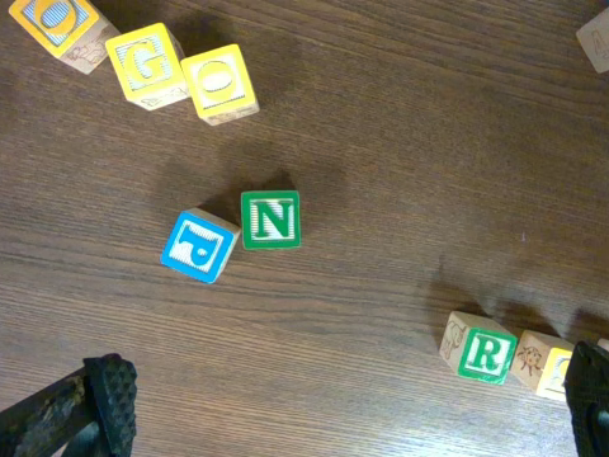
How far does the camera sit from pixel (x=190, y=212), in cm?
Approx. 22.3cm.
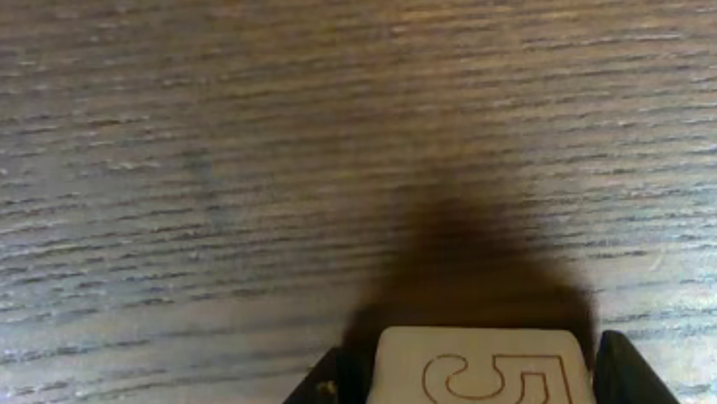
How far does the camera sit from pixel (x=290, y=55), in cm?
Approx. 8.5cm.
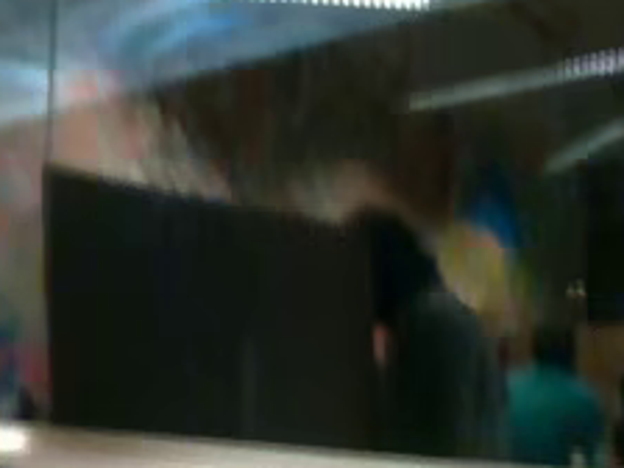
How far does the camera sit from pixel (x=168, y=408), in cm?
Approx. 115.5cm.
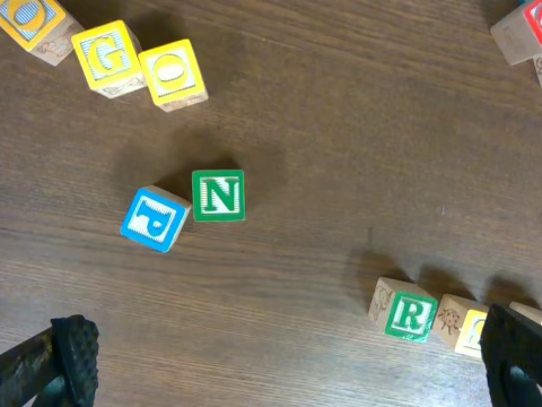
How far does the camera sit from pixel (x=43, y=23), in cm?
Approx. 20.0cm.
